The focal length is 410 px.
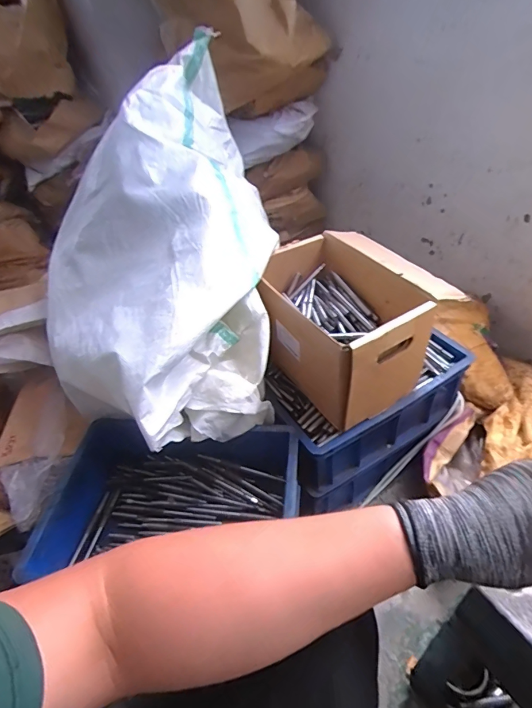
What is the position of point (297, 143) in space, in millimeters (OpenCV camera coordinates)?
(96, -645, 1264)

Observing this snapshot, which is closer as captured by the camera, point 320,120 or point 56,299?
point 56,299

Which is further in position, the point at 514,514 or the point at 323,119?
the point at 323,119

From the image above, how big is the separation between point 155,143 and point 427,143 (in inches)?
28.42

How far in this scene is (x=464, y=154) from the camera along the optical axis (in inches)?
39.11

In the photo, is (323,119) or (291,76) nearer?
(291,76)

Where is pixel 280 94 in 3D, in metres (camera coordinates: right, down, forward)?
(0.040, -0.743, 1.181)

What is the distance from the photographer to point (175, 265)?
64.3 centimetres

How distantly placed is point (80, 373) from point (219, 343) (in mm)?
232

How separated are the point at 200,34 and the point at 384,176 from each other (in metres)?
0.653

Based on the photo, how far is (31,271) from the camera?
1593mm

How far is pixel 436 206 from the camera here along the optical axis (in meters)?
1.116

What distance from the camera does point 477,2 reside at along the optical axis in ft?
2.711

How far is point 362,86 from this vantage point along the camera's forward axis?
44.96 inches

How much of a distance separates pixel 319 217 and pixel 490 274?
638 millimetres

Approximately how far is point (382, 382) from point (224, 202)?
0.406 meters

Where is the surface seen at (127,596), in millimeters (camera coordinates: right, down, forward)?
(-94, 165, 280)

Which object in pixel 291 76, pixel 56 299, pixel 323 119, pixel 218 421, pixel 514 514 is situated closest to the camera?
pixel 514 514

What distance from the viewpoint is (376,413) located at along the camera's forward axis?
2.413 feet

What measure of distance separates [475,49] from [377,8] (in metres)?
0.285

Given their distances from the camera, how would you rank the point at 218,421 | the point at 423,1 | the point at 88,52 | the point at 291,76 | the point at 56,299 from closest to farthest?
the point at 218,421 → the point at 56,299 → the point at 423,1 → the point at 291,76 → the point at 88,52

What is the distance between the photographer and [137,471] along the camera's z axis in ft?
2.600

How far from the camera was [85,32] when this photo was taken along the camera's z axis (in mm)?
1511
